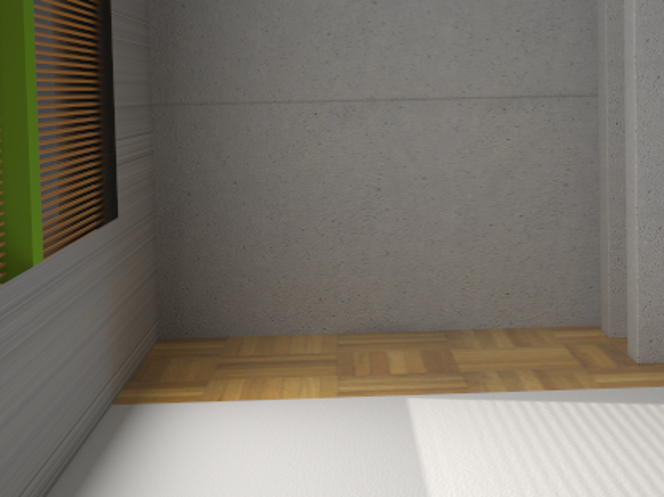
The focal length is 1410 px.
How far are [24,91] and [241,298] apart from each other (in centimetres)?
282

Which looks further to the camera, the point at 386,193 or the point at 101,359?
the point at 386,193

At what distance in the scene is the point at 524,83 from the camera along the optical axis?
651 centimetres

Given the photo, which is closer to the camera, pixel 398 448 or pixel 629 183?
pixel 398 448

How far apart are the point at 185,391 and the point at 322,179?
1482mm

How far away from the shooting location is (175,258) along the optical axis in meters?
6.61

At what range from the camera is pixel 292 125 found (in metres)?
6.53

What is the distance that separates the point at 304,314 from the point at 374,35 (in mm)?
1341

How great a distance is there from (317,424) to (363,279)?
5.99 feet

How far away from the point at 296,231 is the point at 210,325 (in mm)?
594

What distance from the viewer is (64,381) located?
439 cm

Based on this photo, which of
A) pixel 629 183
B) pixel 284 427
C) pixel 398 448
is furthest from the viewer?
pixel 629 183

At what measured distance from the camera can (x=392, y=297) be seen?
662 centimetres

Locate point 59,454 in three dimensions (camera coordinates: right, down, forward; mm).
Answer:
(-811, 614, 4304)

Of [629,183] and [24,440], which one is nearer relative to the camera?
[24,440]

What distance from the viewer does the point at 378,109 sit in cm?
653

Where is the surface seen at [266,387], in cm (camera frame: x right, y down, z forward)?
(-25, 53, 548)

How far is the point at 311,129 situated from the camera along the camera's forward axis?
6.54 meters

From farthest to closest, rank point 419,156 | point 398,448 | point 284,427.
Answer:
point 419,156 > point 284,427 > point 398,448

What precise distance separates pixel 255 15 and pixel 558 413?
2555 millimetres

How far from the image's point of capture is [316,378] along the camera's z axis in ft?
18.5

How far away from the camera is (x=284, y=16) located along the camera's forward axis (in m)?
6.48

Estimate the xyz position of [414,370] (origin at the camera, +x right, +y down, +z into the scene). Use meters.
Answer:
(0.34, 0.49, 5.73)
